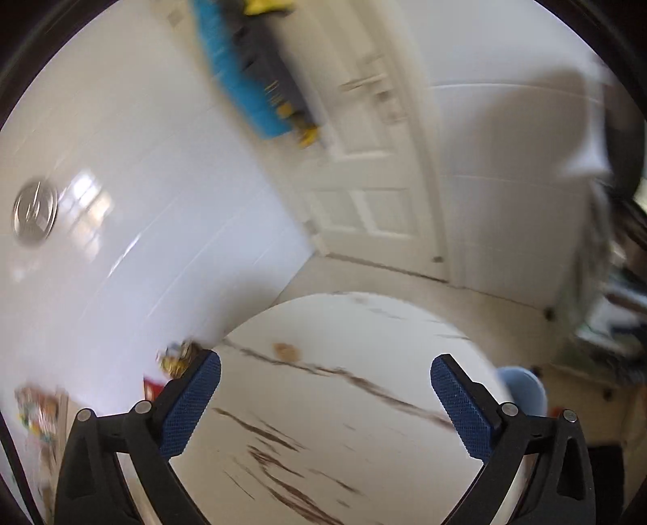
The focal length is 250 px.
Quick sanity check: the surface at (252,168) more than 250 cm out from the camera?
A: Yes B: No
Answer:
B: No
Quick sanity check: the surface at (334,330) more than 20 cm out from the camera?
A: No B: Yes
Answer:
B: Yes
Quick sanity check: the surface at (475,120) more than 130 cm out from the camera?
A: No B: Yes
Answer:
A: No
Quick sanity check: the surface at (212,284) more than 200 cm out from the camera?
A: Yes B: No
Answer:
B: No
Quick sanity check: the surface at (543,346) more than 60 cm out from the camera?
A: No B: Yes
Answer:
B: Yes
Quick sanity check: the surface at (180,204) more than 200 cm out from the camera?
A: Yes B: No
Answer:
B: No
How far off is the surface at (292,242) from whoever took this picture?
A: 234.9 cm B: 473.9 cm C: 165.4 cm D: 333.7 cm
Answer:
C: 165.4 cm
